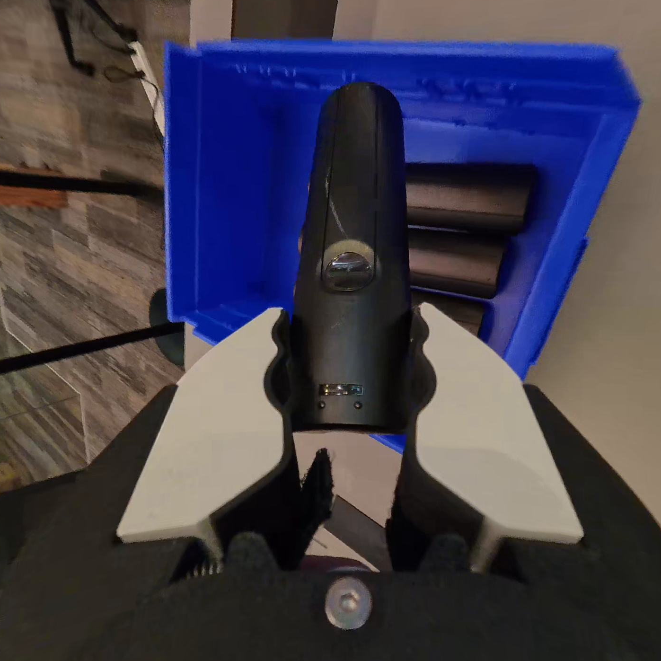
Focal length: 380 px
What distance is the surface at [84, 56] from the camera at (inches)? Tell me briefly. Looks like 73.2 inches.
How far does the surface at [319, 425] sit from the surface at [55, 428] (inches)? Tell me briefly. Straight line: 161.3 inches.
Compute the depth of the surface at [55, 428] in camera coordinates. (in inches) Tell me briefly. Its depth is about 132.8 inches.
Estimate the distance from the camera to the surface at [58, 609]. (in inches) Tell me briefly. That's 2.1 inches.
